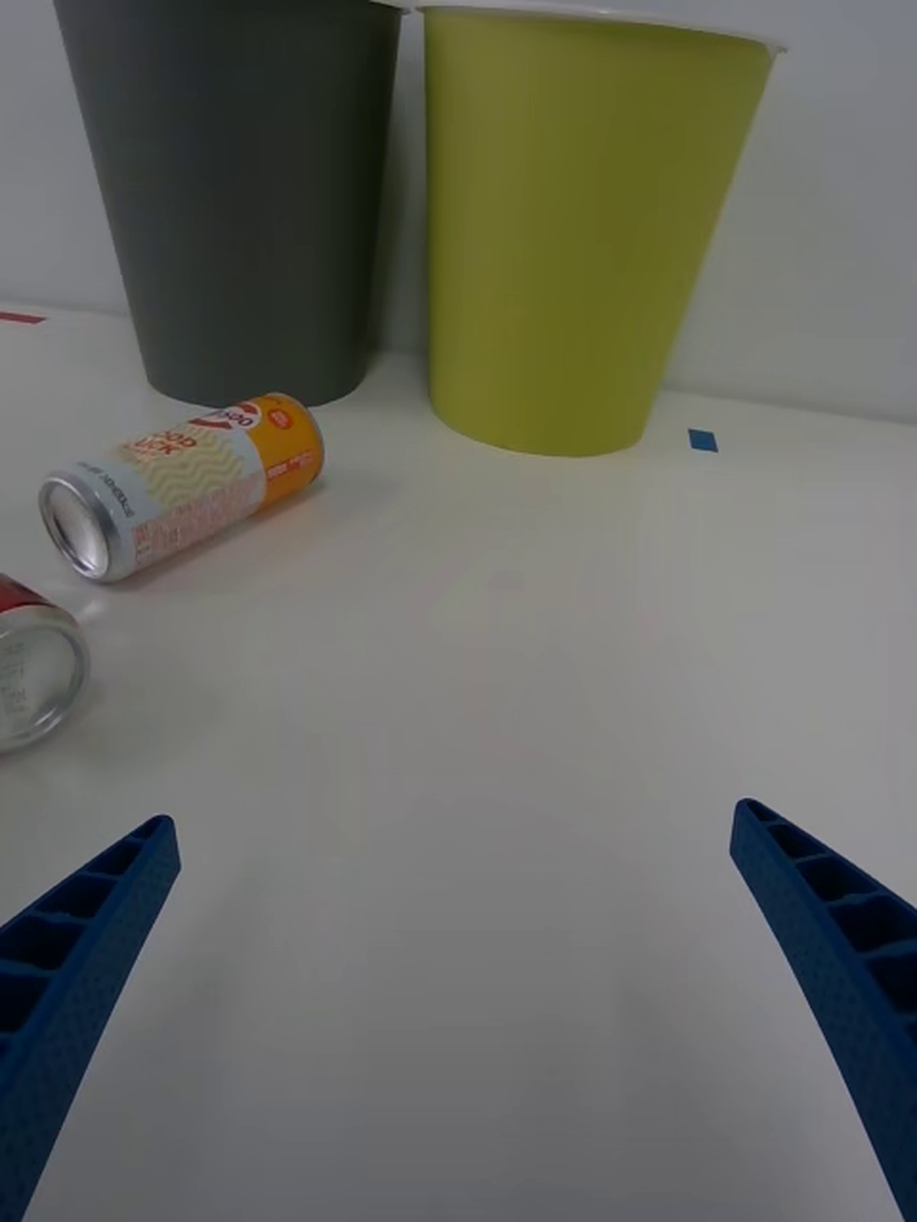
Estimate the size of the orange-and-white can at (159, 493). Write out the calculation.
True span ≈ 13.8 cm
Edge pixels: (54, 540), (316, 424)
Span in the image = √((316 − 54)² + (540 − 424)²) = 287 px
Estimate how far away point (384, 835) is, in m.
0.240
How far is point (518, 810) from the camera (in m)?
0.253
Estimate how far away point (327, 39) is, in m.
0.385
